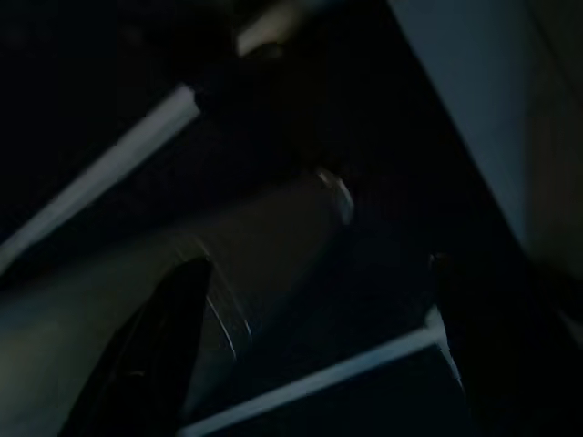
[request] Tell me how far it is between point (x=450, y=341) and point (x=168, y=127).
[A] 15.0 in
[B] 25.8 in
[C] 44.1 in
[D] 75.6 in
[reply] [B]
[request] 6.3 in — is point (x=200, y=326) closer than that to the camera?
[A] Yes
[B] No
[reply] [A]
[request] Point (x=172, y=130) — depth?
[A] 45.9 in
[B] 26.2 in
[reply] [B]
